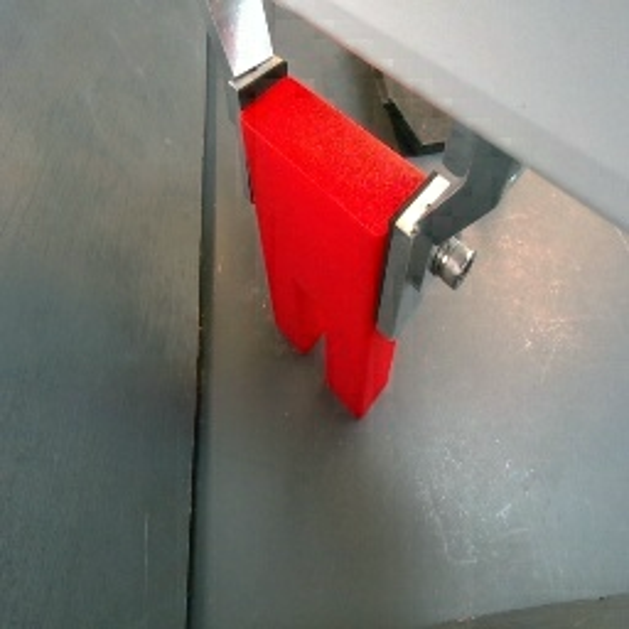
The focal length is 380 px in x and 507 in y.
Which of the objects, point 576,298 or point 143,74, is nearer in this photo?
point 576,298

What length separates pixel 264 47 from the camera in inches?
5.48

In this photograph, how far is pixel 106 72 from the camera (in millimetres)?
228

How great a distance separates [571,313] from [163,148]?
246mm

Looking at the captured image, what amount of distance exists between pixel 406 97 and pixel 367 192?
0.19 meters

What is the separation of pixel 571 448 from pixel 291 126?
16.5 centimetres

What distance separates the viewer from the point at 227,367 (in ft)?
0.67

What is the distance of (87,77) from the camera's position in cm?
21.6

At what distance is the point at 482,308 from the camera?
0.689ft

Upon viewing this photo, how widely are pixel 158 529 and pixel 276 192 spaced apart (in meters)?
0.11

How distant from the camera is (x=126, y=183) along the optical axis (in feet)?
0.68

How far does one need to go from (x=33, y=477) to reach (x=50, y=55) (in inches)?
6.71

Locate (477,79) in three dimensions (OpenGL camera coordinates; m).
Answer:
(0.030, 0.031, -0.066)

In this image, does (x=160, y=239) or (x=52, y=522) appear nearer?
(x=52, y=522)

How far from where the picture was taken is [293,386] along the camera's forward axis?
198 millimetres

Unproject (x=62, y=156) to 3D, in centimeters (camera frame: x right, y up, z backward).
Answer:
(-12.0, 5.8, -18.7)

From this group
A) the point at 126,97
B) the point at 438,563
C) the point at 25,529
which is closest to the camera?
the point at 25,529

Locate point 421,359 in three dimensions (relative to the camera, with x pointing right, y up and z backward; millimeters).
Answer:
(59, -18, -200)

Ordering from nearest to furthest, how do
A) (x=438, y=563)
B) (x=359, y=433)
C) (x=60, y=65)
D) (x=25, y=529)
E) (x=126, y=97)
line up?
(x=25, y=529) < (x=438, y=563) < (x=359, y=433) < (x=60, y=65) < (x=126, y=97)

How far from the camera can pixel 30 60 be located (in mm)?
195

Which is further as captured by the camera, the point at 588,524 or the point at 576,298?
the point at 576,298

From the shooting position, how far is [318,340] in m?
0.21

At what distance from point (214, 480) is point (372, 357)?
0.09 metres
